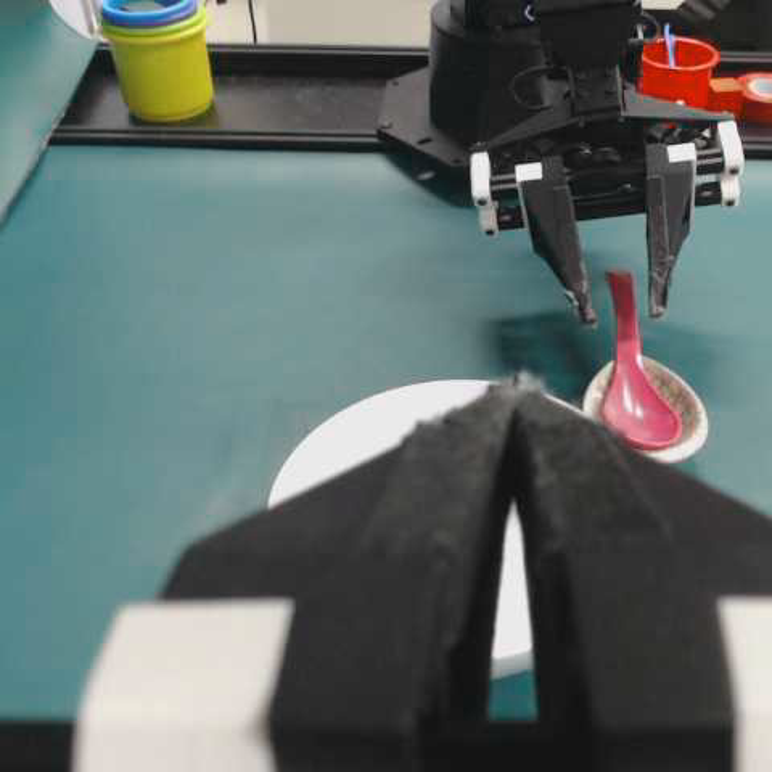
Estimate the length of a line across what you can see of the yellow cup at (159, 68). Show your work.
True size ~ 6.7 cm
Opposite edges: (118, 76), (208, 59)
Size in pixels = sqrt((208 - 118)**2 + (76 - 59)**2) = 92 px
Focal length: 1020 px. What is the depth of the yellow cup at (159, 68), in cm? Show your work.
Distance = focal length * true size / size in pixels = 1020 * 6.7 / 92 = 74.3 cm
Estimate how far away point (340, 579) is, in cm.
6.8
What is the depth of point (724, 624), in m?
0.063
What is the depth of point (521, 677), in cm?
40.7
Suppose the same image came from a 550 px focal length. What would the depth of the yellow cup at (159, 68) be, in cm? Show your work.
Distance = focal length * true size / size in pixels = 550 * 6.7 / 92 = 40.1 cm
